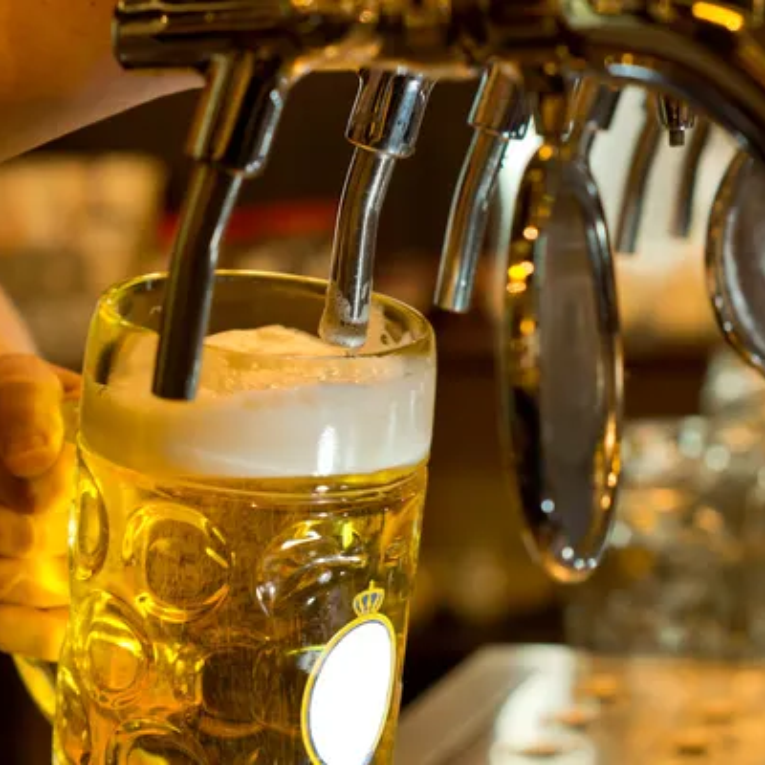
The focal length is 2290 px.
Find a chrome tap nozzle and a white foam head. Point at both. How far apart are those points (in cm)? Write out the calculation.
Chrome tap nozzle: at (368, 194), depth: about 64.7 cm
White foam head: at (266, 408), depth: about 67.8 cm
Difference across the image: about 6.7 cm
Depth difference = 67.8 - 64.7 = 3.1 cm
Distance = sqrt(difference across the image^2 + depth difference^2) = sqrt(6.7^2 + 3.1^2) = 7.4 cm
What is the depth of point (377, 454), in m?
0.692
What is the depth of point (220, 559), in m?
0.693
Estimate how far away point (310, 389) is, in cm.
68.0
